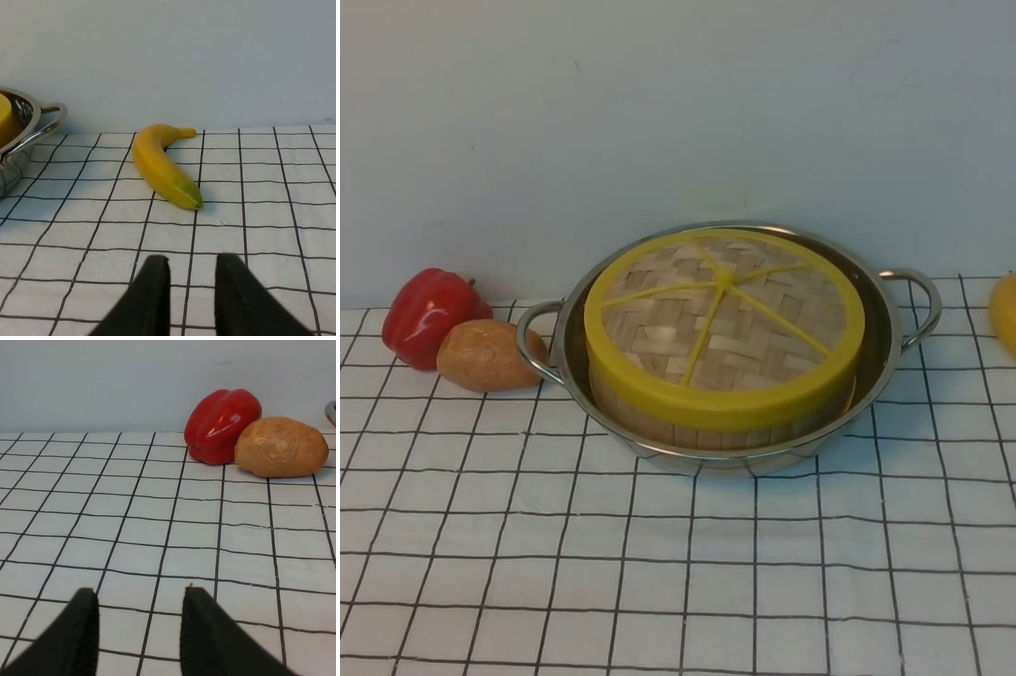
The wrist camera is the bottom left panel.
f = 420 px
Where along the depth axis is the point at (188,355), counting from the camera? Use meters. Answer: 0.521 m.
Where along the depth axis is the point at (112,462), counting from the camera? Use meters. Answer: 0.507 m.
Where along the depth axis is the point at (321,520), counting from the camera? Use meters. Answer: 0.409 m.
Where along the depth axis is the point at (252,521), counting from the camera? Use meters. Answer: 0.408 m.
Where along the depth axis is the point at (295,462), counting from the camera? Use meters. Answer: 0.443 m.
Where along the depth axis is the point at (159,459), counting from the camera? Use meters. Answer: 0.512 m.
